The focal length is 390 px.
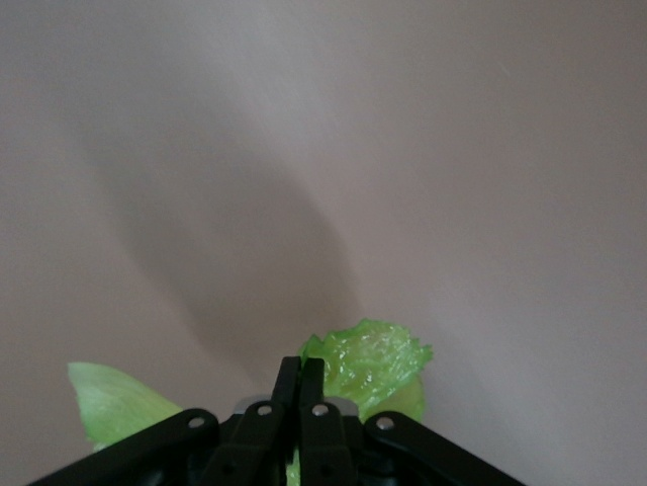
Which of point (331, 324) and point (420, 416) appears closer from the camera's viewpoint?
point (420, 416)

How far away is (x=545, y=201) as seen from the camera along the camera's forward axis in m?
0.280

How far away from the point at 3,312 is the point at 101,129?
0.162 meters

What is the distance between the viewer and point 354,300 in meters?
0.291

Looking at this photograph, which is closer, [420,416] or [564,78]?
[420,416]

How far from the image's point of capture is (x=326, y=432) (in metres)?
0.104

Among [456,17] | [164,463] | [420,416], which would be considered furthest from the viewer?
[456,17]

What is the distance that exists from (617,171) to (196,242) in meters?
0.307

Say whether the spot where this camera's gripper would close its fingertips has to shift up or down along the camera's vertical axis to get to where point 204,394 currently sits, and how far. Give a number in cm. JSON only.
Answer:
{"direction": "down", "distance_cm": 5.2}

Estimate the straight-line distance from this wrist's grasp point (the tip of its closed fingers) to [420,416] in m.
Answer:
0.098

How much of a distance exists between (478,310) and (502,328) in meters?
0.023

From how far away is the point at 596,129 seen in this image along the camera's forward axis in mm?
274

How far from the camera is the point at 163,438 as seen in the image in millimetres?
102

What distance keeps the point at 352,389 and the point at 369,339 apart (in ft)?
0.074

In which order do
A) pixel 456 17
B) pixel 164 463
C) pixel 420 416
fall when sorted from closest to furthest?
1. pixel 164 463
2. pixel 420 416
3. pixel 456 17

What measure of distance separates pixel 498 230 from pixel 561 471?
0.638 ft

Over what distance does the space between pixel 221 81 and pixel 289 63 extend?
5.0cm

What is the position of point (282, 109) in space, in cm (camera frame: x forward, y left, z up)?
(27.9, 3.1, 9.8)

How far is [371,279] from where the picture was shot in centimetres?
29.0

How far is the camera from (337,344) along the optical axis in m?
0.176

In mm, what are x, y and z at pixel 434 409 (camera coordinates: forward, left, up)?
(298, -82, -124)

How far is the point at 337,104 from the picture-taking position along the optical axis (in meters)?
0.278

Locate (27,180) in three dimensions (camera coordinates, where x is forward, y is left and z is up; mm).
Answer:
(290, 223, 50)

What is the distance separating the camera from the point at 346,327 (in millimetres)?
293

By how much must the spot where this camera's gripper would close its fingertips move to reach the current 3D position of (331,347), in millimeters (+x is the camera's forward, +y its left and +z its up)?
(11, -12, 17)

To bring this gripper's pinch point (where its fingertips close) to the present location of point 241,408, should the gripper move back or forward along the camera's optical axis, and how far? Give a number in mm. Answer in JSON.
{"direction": "back", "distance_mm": 40}
